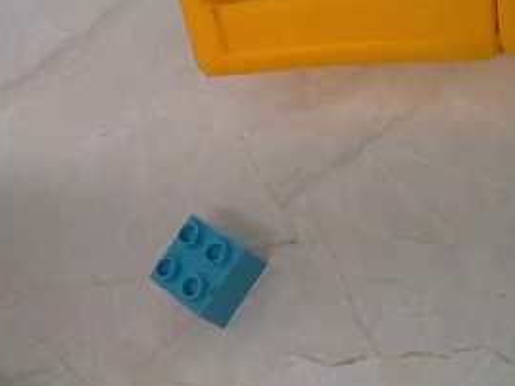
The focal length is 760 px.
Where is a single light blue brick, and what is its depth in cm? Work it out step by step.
Location: (206, 269)
Edges: (170, 246), (245, 296)
Span in the image = √((245 - 170)² + (296 - 246)²) = 90 px
Actual span ≈ 3.6 cm
Depth = focal length × actual span / span in the image = 760 × 3.6 / 90 = 30.4 cm
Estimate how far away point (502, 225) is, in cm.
25.3
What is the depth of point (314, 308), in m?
0.282
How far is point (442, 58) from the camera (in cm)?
25.6
